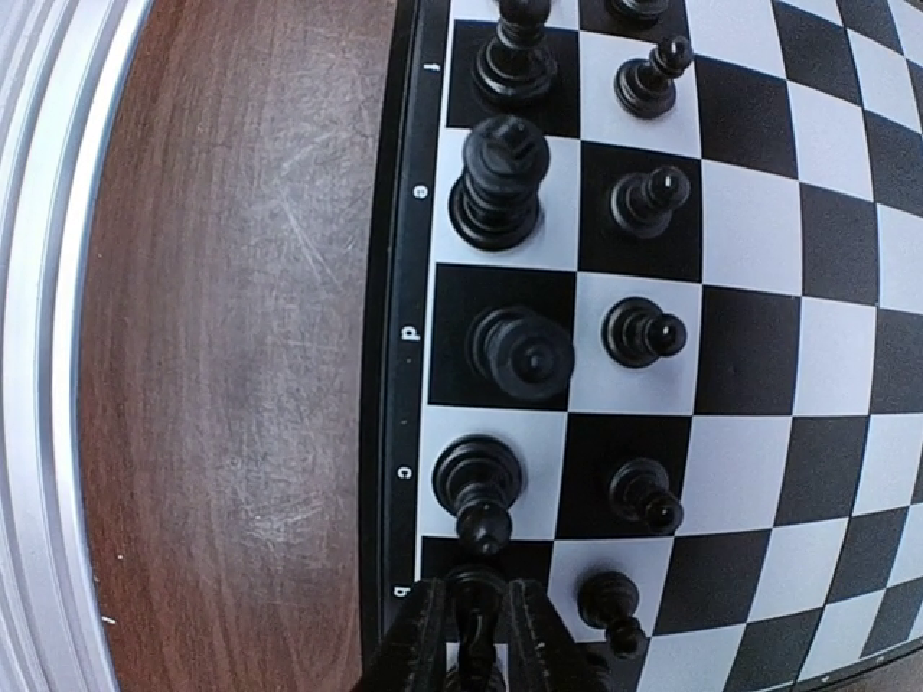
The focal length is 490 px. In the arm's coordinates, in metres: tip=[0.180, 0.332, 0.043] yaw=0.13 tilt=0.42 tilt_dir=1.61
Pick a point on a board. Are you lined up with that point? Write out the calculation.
Board: pixel (783, 418)
Going straight down, the gripper lands at: (475, 588)
Offset right in the image ≈ 0.082 m
Offset up in the image ≈ 0.033 m
Image right, in the arm's axes = (cos(yaw), sin(yaw)) = (cos(0.13), sin(0.13)) = (0.992, 0.130)
Image up, in the arm's axes = (-sin(yaw), cos(yaw)) = (-0.130, 0.992)
Move = offset right * image right + offset up * image up = 0.082 * (0.992, 0.130) + 0.033 * (-0.130, 0.992) = (0.077, 0.043) m
Goal = tip + move = (0.180, 0.332) + (0.077, 0.043) = (0.257, 0.375) m
Length of the move = sqrt(0.077^2 + 0.043^2) = 0.088 m
Lined up (within 0.02 m)? 0.088 >= 0.02, so no
